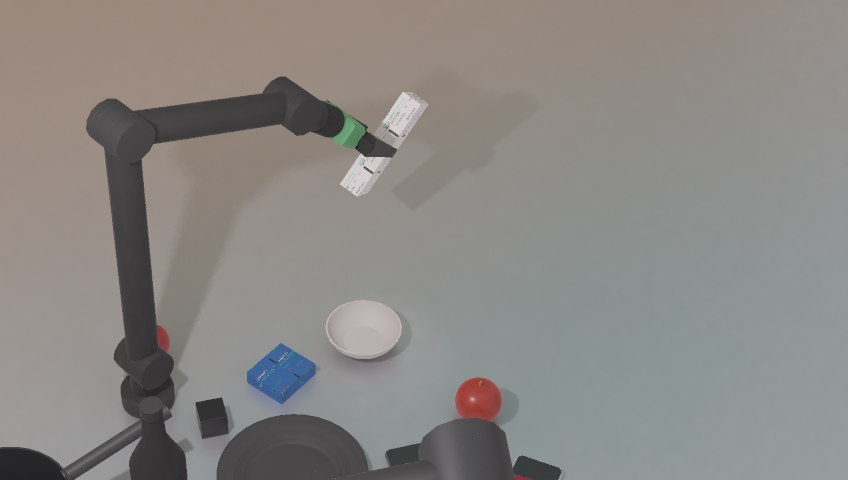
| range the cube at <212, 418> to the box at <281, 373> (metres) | 0.15 |
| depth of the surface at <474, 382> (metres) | 2.34 |
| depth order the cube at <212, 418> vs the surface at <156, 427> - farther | cube at <212, 418> |
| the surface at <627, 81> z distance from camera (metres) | 3.05 |
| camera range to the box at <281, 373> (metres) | 2.39 |
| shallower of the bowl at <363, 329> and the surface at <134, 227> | surface at <134, 227> |
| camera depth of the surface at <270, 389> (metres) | 2.38 |
